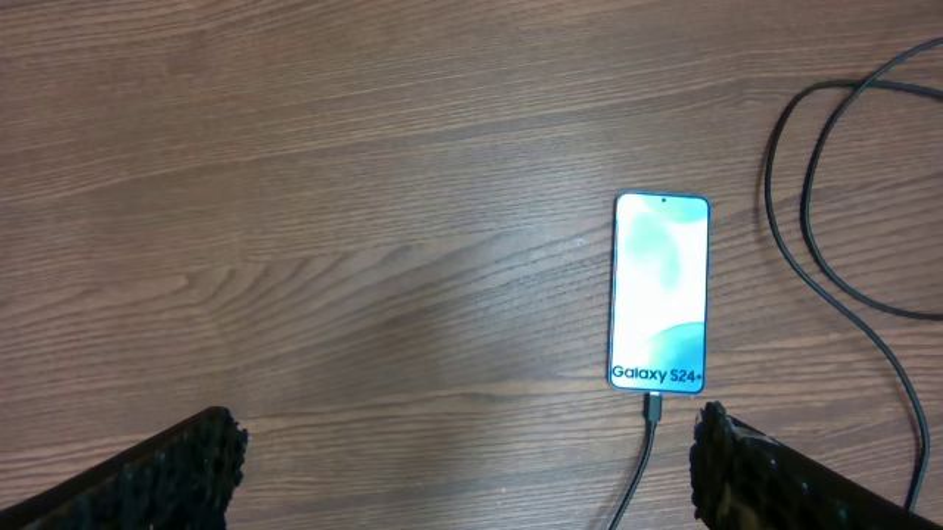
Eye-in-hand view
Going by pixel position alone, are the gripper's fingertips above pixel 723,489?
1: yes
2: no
1
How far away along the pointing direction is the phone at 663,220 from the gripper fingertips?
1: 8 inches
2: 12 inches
2
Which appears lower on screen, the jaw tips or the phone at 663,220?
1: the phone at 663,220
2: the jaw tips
2
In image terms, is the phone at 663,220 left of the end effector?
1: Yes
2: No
2
